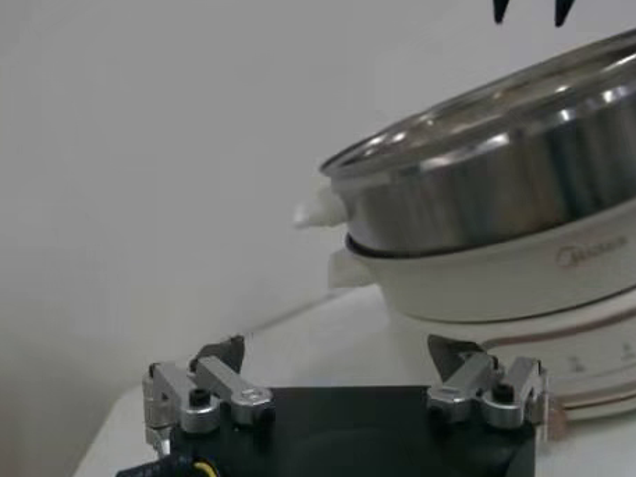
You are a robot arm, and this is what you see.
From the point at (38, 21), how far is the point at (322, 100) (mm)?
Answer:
About 406 millimeters.
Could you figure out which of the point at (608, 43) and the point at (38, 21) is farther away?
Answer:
The point at (38, 21).
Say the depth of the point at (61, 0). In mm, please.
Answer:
About 616 millimeters.
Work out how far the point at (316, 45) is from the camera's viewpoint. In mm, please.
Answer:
About 651 millimeters.
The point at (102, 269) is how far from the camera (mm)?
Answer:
About 686 millimeters.
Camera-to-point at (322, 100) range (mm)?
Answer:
About 666 millimeters.
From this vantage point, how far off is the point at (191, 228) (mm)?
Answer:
About 686 millimeters.
